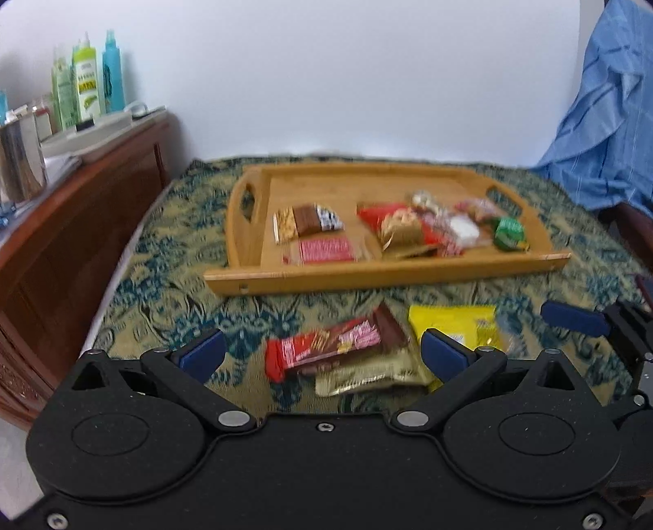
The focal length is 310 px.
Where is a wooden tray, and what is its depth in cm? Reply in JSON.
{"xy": [257, 269], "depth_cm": 23.5}
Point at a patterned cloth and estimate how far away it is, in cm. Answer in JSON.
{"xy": [162, 302], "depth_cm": 24.8}
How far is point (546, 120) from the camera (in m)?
0.605
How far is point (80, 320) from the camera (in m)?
0.244
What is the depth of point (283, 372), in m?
0.184
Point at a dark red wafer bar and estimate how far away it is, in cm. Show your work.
Location: (316, 350)
Opposite edges: (265, 366), (397, 323)
Apparent size = sqrt((397 - 265)**2 + (366 - 323)**2) = 139 px
Real size ~ 9.3 cm
Distance = focal length * real size / apparent size = 310 * 9.3 / 139 = 20.7 cm
